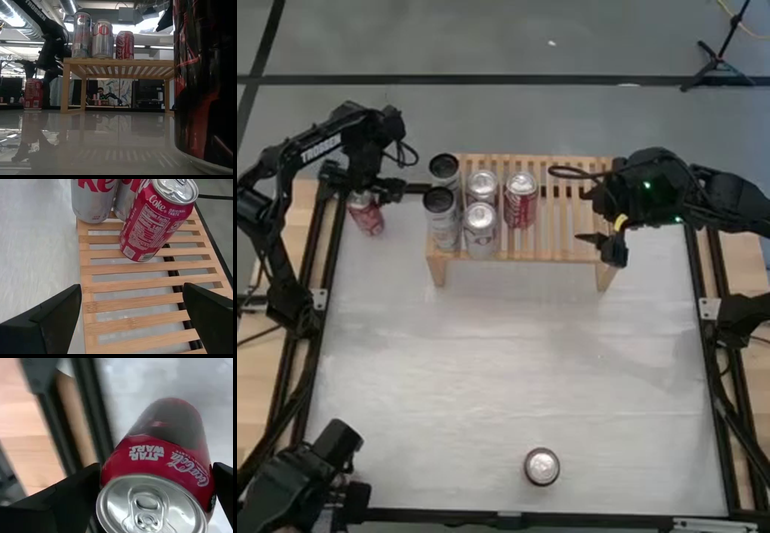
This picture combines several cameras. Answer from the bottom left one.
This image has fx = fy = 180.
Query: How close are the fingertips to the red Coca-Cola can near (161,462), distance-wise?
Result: 34 mm
